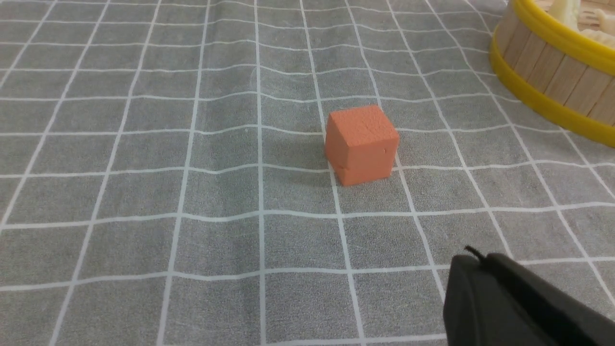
what is the distance from camera to the point at <322, 186> minus the distance to the point at <238, 295>
Use centimeters. 5.8
what is the distance from camera to the point at <501, 48> minus the distance to the point at <131, 218>
Use centimeters. 13.4
what is the distance from camera to the orange cube at <362, 143> minus the distance to the point at <452, 315>
Use centimeters. 15.7
What's the camera's distance to the point at <73, 88> (centimeters)? 34.4
